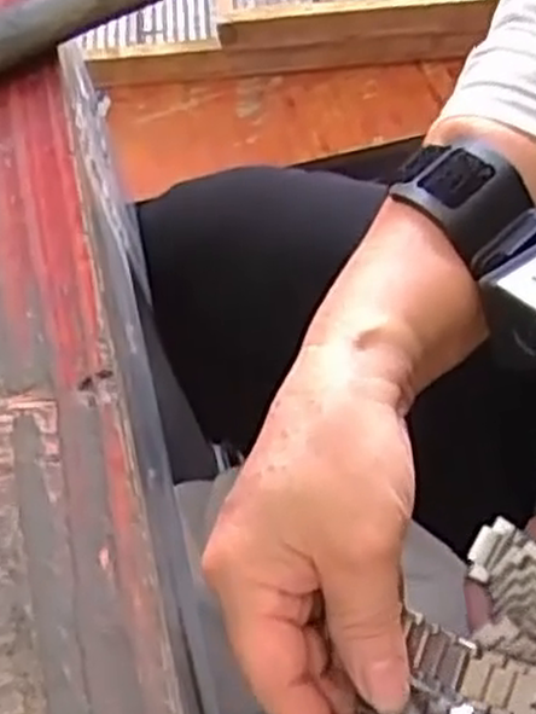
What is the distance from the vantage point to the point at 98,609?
0.863ft

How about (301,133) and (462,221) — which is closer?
(462,221)

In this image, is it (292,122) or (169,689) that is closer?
(169,689)

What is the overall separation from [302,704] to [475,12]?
0.466 meters

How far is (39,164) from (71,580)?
0.149 meters

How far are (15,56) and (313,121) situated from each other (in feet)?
0.974

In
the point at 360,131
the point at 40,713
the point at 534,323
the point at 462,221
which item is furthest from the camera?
the point at 360,131

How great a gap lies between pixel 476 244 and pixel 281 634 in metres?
0.142

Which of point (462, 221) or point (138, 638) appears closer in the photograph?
point (138, 638)

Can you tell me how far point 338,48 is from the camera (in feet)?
2.002

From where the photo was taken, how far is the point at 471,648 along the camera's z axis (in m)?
0.282

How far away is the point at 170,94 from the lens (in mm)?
624

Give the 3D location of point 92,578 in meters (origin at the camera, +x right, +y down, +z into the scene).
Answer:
(-0.048, 0.061, 0.267)

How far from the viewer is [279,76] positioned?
625 millimetres

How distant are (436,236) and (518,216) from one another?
0.031 meters

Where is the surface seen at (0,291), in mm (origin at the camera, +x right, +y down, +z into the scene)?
(-88, -22, 311)

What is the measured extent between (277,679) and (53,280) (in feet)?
0.467

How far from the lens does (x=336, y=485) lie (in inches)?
10.79

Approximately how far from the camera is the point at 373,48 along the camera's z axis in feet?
2.006

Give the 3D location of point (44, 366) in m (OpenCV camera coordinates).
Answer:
(-0.070, 0.003, 0.297)

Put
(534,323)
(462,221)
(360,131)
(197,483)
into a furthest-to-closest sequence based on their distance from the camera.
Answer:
(197,483)
(360,131)
(462,221)
(534,323)

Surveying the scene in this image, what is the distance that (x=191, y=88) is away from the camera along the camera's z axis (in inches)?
24.61

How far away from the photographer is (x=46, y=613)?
0.867ft
